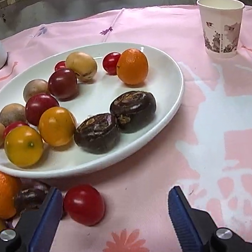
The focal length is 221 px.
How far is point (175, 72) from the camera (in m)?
0.240
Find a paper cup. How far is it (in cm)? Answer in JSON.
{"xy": [220, 27], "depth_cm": 25.6}
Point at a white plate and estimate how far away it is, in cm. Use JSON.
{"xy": [169, 88], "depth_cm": 23.9}
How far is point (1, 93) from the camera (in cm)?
29.2
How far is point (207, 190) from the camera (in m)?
0.164
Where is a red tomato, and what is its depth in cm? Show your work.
Position in the image: (84, 204)
Edges: (68, 189), (101, 220)
Span in pixels = sqrt((101 - 68)^2 + (220 - 189)^2) = 45 px
Actual span ≈ 3.4 cm
Distance from the camera = focal length * actual span / span in pixels = 221 * 3.4 / 45 = 16.7 cm
